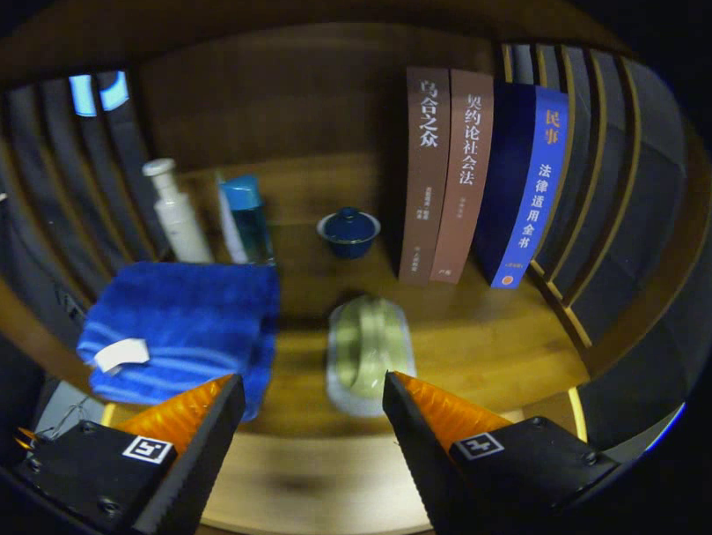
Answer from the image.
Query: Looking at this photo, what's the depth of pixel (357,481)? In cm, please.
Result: 16.2
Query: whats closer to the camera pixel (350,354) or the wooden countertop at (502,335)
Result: pixel (350,354)
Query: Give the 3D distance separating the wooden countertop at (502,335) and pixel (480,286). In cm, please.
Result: 8.0
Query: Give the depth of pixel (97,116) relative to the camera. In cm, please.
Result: 17.7
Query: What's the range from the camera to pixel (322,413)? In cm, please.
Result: 21.0
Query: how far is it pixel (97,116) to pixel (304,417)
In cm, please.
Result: 42.2
